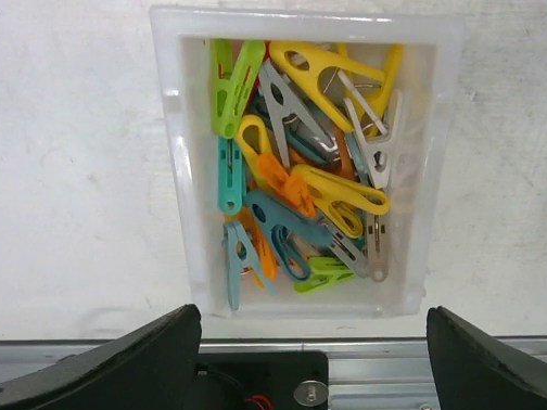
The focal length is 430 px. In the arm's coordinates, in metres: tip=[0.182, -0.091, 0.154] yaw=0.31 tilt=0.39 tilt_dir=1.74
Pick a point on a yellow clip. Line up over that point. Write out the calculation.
Yellow clip: at (318, 59)
Going straight down, the gripper lands at: (312, 207)
Offset right in the picture ~ 0.004 m
Offset up in the picture ~ 0.076 m
Picture right, in the arm's axes = (cos(yaw), sin(yaw)) = (cos(0.31), sin(0.31)) = (0.952, 0.305)
Picture up, in the arm's axes = (-sin(yaw), cos(yaw)) = (-0.305, 0.952)
Move = offset right * picture right + offset up * picture up = 0.004 * (0.952, 0.305) + 0.076 * (-0.305, 0.952) = (-0.019, 0.074) m
Goal = tip + move = (0.182, -0.091) + (-0.019, 0.074) = (0.163, -0.017) m
Distance to move = sqrt((-0.019)**2 + 0.074**2) = 0.076 m
Already lined up (within 0.02 m)? 0.076 >= 0.02, so no
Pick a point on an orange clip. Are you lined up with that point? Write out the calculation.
Orange clip: at (290, 187)
Going straight down, the gripper lands at: (312, 207)
Offset right in the picture ~ -0.012 m
Offset up in the picture ~ 0.012 m
Picture right, in the arm's axes = (cos(yaw), sin(yaw)) = (cos(0.31), sin(0.31)) = (0.952, 0.305)
Picture up, in the arm's axes = (-sin(yaw), cos(yaw)) = (-0.305, 0.952)
Move = offset right * picture right + offset up * picture up = -0.012 * (0.952, 0.305) + 0.012 * (-0.305, 0.952) = (-0.015, 0.008) m
Goal = tip + move = (0.182, -0.091) + (-0.015, 0.008) = (0.167, -0.083) m
Distance to move = sqrt((-0.015)**2 + 0.008**2) = 0.017 m
Lined up (within 0.02 m)? 0.017 < 0.02, so yes
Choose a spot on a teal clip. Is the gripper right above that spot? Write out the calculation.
Teal clip: at (231, 168)
Going straight down, the gripper lands at: (312, 207)
Offset right in the picture ~ -0.043 m
Offset up in the picture ~ 0.022 m
Picture right, in the arm's axes = (cos(yaw), sin(yaw)) = (cos(0.31), sin(0.31)) = (0.952, 0.305)
Picture up, in the arm's axes = (-sin(yaw), cos(yaw)) = (-0.305, 0.952)
Move = offset right * picture right + offset up * picture up = -0.043 * (0.952, 0.305) + 0.022 * (-0.305, 0.952) = (-0.048, 0.008) m
Goal = tip + move = (0.182, -0.091) + (-0.048, 0.008) = (0.134, -0.083) m
Distance to move = sqrt((-0.048)**2 + 0.008**2) = 0.049 m
Lined up (within 0.02 m)? 0.049 >= 0.02, so no
